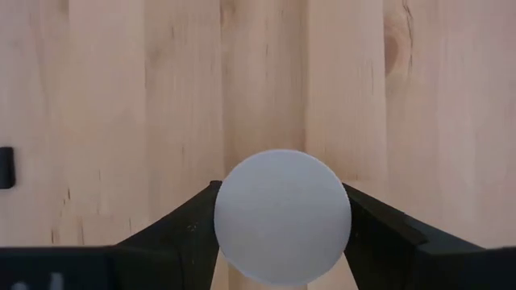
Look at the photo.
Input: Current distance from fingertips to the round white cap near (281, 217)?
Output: roughly 1.0 inches
